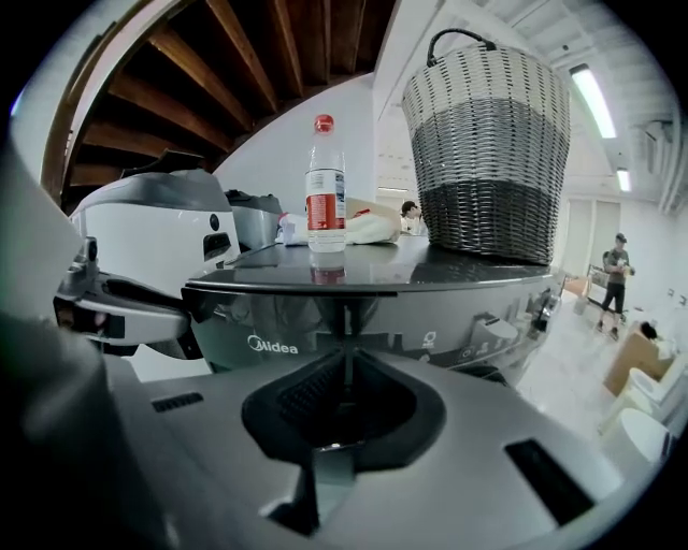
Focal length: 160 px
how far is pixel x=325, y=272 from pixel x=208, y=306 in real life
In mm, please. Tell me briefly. They're about 121 millimeters apart.
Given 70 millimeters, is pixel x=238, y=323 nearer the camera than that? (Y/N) N
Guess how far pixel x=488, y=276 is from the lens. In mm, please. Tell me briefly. Approximately 138 millimeters.
